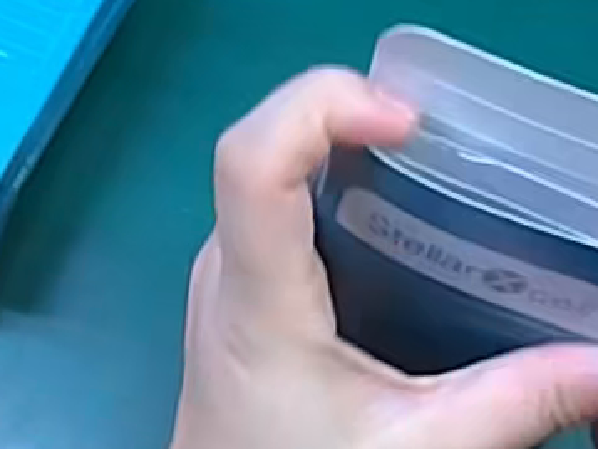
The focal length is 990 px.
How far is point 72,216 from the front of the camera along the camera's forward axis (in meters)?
0.33

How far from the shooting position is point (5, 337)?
315 mm

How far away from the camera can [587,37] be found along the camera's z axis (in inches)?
14.53

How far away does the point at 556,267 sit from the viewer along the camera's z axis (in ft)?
0.70

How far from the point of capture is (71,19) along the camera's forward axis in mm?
301

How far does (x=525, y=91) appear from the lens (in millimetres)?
193

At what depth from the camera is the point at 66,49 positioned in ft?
0.98

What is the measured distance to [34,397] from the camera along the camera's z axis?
1.012 ft

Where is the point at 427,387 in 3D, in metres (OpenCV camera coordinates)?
(0.028, 0.036, 0.227)

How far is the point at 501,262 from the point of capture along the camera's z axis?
0.21 m
